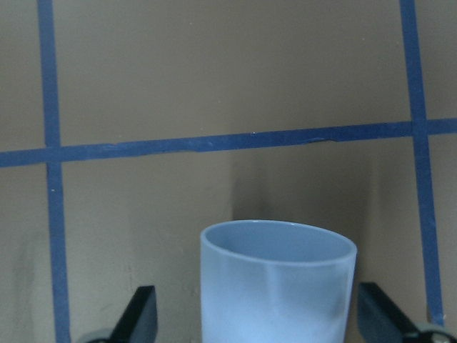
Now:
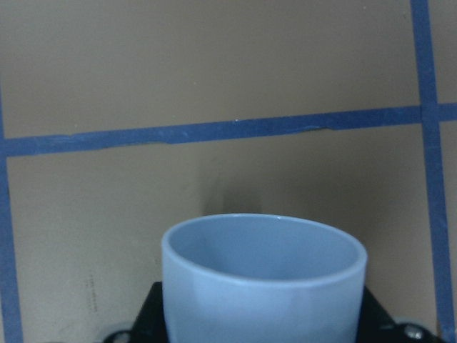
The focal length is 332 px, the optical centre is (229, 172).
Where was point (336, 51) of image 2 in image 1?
[339, 75]
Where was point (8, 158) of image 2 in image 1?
[62, 163]
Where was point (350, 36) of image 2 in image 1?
[350, 62]
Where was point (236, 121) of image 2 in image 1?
[253, 133]
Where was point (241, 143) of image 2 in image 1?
[257, 152]
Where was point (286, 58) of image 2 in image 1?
[296, 81]
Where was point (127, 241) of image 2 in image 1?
[160, 233]
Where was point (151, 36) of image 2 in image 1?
[183, 62]
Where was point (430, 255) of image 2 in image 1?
[421, 251]
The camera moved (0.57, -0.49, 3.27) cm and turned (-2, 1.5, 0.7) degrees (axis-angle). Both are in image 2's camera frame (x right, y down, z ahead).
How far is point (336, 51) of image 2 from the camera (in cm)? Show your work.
Same point in image 1: (339, 75)
Lens distortion: small
With the camera's turn undone = (339, 75) rotated by (2, -1.5, -0.7) degrees = (329, 62)
Shift in y = 62 - 51 = 11 px
Pixels from centre = 62 - 172 = -110 px
Depth = (focal length * move down - pixels from centre * move ahead) / shift = (332 * (-0.49) - (-110) * 3.27) / 11 = (-162.68 - (-359.7)) / 11 = 197.02 / 11 = 17.9 cm
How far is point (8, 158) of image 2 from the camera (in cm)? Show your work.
Same point in image 1: (62, 163)
Lens distortion: small
With the camera's turn undone = (62, 163) rotated by (2, -1.5, -0.7) degrees = (51, 153)
Shift in x = 51 - 8 = 43 px
Pixels from centre = 51 - 229 = -178 px
Depth = (focal length * move right - pixels from centre * move ahead) / shift = (332 * 0.57 - (-178) * 3.27) / 43 = (189.24 - (-582.06)) / 43 = 771.3 / 43 = 17.9 cm
